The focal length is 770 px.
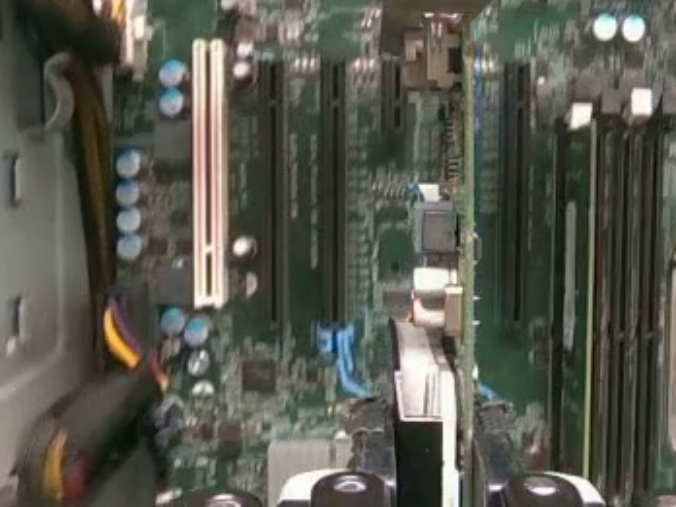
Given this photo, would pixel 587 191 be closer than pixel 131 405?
No

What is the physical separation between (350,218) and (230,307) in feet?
0.168

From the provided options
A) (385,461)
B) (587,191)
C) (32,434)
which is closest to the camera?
(385,461)

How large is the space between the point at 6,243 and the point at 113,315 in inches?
1.79

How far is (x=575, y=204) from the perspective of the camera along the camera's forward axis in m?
0.251

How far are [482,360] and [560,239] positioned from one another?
1.96 inches

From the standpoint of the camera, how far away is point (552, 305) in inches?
10.37

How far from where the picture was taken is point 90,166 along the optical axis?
0.814 ft

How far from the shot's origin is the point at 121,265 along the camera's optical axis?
264mm

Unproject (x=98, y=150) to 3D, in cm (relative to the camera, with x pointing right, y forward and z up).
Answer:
(-7.6, 24.8, 3.3)

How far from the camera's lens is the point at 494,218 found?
0.260 meters

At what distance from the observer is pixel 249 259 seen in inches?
10.38

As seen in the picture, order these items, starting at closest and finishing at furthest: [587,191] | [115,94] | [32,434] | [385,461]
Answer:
[385,461]
[32,434]
[587,191]
[115,94]

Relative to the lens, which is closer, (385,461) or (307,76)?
(385,461)

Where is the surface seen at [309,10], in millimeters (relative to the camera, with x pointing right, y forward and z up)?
(-9, 255, 82)

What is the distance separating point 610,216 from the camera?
0.257 m

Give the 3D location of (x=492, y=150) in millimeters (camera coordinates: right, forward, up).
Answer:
(53, 258, 35)

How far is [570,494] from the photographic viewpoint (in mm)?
109

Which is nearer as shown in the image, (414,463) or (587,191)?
(414,463)

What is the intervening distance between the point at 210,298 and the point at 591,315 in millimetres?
129

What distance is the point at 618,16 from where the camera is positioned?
0.831 ft

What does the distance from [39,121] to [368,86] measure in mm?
103

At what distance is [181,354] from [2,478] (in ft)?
0.253
